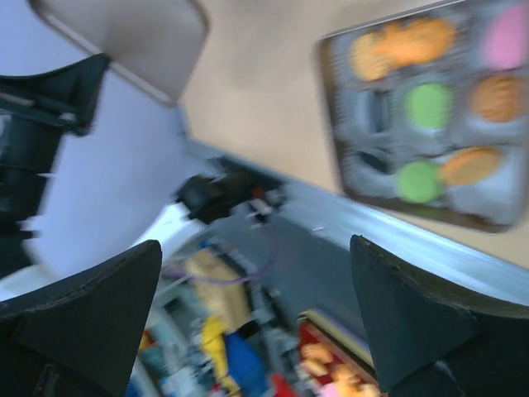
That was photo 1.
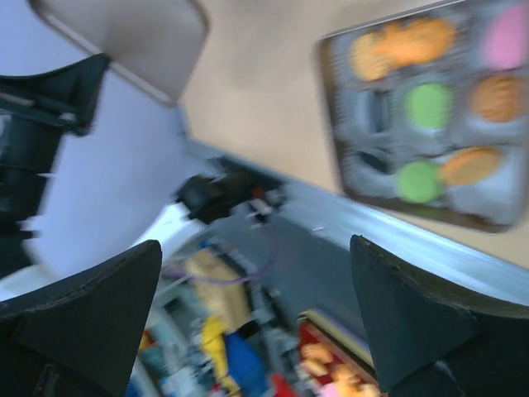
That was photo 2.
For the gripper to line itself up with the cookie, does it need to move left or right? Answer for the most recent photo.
Right.
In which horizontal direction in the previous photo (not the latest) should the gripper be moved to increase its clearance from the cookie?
Left.
